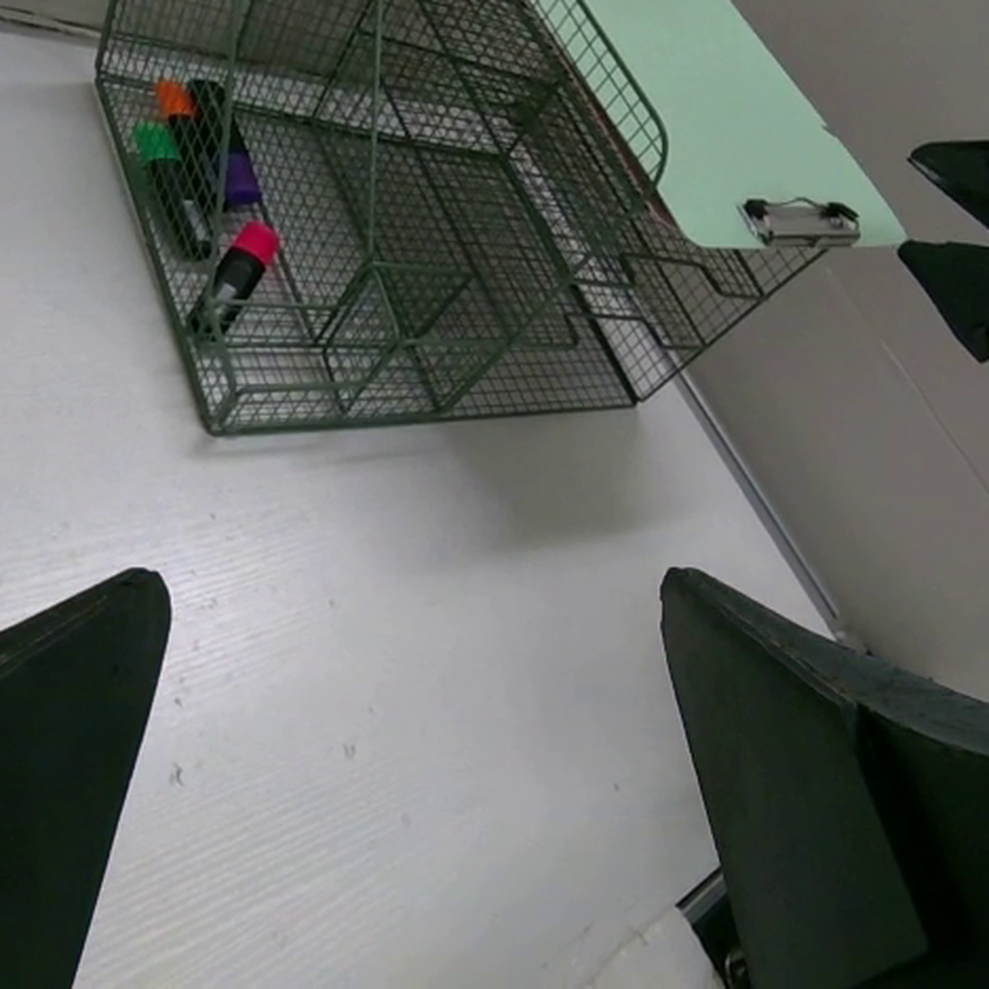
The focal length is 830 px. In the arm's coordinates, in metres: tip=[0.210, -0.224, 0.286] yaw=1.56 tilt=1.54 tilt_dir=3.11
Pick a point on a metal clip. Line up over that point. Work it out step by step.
Metal clip: at (783, 224)
Spot straight below the gripper: (104, 879)
Offset right in the picture ~ 0.247 m
Offset up in the picture ~ 0.321 m
Picture right, in the arm's axes = (cos(yaw), sin(yaw)) = (cos(1.56), sin(1.56)) = (0.011, 1.000)
Picture up, in the arm's axes = (-sin(yaw), cos(yaw)) = (-1.000, 0.011)
Move = offset right * picture right + offset up * picture up = 0.247 * (0.011, 1.000) + 0.321 * (-1.000, 0.011) = (-0.318, 0.251) m
Target = tip + move = (0.210, -0.224) + (-0.318, 0.251) = (-0.108, 0.027) m
Distance to move = sqrt((-0.318)**2 + 0.251**2) = 0.405 m
Already lined up (within 0.02 m)? 0.405 >= 0.02, so no
